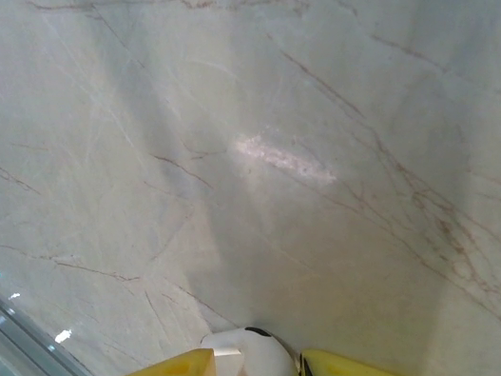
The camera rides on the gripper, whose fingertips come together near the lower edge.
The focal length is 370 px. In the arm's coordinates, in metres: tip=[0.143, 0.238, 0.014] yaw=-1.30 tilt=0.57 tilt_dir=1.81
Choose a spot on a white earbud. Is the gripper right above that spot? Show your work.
White earbud: at (263, 367)
Spot straight below the gripper: (257, 368)
Gap right in the picture ≈ 0.001 m
Gap up in the picture ≈ 0.002 m
Picture right, in the arm's axes = (cos(yaw), sin(yaw)) = (cos(-1.30), sin(-1.30)) = (0.267, -0.964)
Picture up, in the arm's axes = (-sin(yaw), cos(yaw)) = (0.964, 0.267)
Move = gap right × picture right + gap up × picture up = 0.001 × (0.267, -0.964) + 0.002 × (0.964, 0.267) = (0.002, 0.000) m
Goal = tip + move = (0.143, 0.238) + (0.002, 0.000) = (0.145, 0.238) m
Distance to move = √(0.002² + 0.000²) = 0.002 m
Lined up (within 0.02 m)? 0.002 < 0.02, so yes
